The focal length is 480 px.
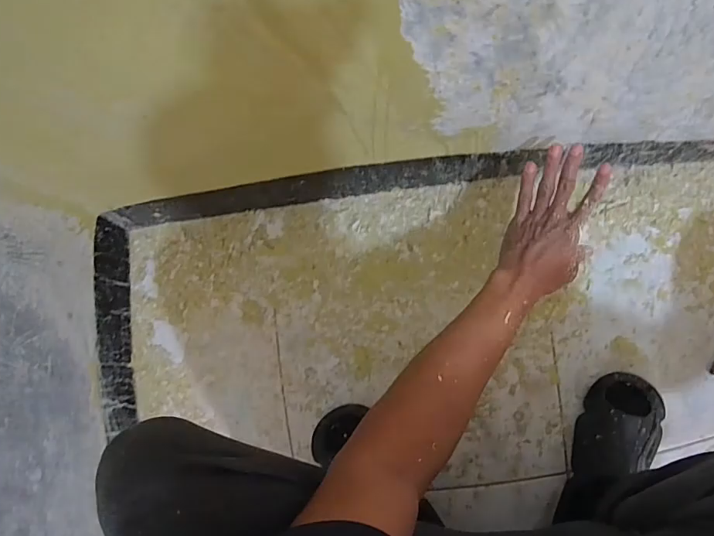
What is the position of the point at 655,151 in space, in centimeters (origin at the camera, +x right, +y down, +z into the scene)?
(39.9, -15.7, 53.5)

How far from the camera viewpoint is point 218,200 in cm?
69.7

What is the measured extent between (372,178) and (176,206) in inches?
12.64

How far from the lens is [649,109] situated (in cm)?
41.9

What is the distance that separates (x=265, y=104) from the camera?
42.9 centimetres

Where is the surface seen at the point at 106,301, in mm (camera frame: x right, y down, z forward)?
(-424, 61, 715)

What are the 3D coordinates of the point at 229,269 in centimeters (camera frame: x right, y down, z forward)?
(-20.3, 0.4, 73.4)

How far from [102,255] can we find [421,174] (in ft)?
1.773

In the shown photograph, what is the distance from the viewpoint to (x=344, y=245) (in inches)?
27.10

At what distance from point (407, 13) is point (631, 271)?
1.607ft

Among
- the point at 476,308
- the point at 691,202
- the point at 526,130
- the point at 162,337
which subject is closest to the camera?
the point at 476,308

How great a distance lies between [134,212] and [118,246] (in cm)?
8.5

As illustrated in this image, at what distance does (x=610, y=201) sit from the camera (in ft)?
1.947

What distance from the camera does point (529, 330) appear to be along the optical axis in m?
0.613

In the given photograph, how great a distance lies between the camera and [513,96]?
413 millimetres

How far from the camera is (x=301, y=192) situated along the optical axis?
0.669m

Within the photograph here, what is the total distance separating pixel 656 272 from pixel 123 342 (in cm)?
85.6

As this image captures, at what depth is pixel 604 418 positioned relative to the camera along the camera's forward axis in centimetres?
52.5

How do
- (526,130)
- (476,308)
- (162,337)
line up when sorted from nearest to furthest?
1. (476,308)
2. (526,130)
3. (162,337)

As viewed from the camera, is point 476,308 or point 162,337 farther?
point 162,337

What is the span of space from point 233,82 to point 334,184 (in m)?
0.288

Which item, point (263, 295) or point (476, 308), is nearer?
point (476, 308)
